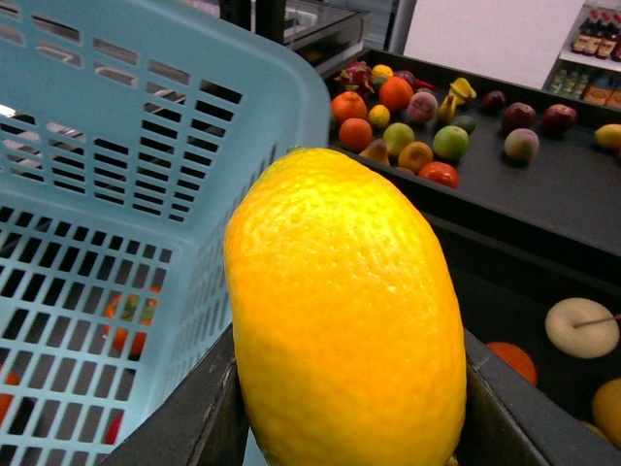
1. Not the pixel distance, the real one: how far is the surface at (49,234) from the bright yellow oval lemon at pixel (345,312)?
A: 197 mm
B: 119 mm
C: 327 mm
C: 327 mm
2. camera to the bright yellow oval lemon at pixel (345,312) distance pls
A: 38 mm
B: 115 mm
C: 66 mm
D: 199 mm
C: 66 mm
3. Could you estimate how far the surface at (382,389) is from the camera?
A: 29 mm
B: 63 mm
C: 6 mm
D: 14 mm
B: 63 mm
